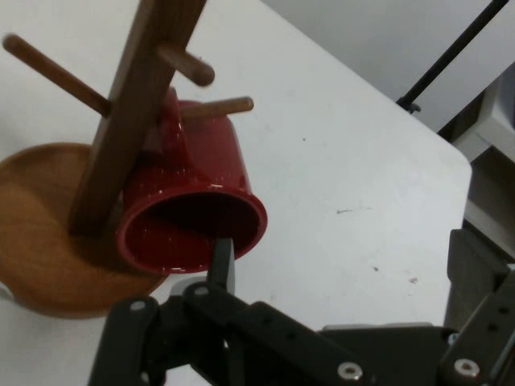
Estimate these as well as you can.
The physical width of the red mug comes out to 3.7 inches.
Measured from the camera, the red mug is 14.3 inches away.
